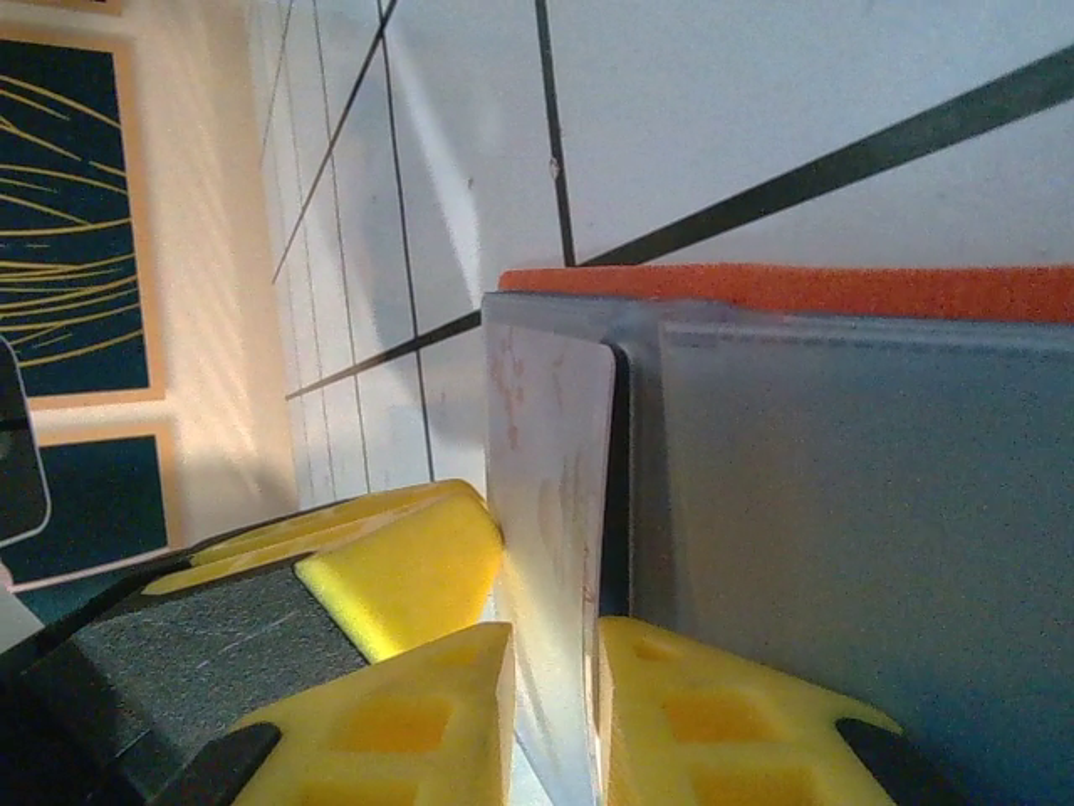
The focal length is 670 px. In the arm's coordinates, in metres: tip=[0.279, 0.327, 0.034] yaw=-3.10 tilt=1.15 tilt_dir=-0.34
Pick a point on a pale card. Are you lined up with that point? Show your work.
Pale card: at (546, 504)
Going straight down, the gripper lands at: (678, 622)
Error right in the image ≈ -0.018 m
Error up in the image ≈ 0.017 m
Image right, in the arm's axes = (cos(yaw), sin(yaw)) = (cos(-3.10), sin(-3.10)) = (-0.999, -0.042)
Image up, in the arm's axes = (-sin(yaw), cos(yaw)) = (0.042, -0.999)
Move = error right × image right + error up × image up = -0.018 × (-0.999, -0.042) + 0.017 × (0.042, -0.999) = (0.019, -0.016) m
Goal = tip + move = (0.279, 0.327) + (0.019, -0.016) = (0.298, 0.311) m
Length of the move = √(0.019² + (-0.016)²) = 0.025 m
Lined up (within 0.02 m)? 0.025 ≥ 0.02, so no
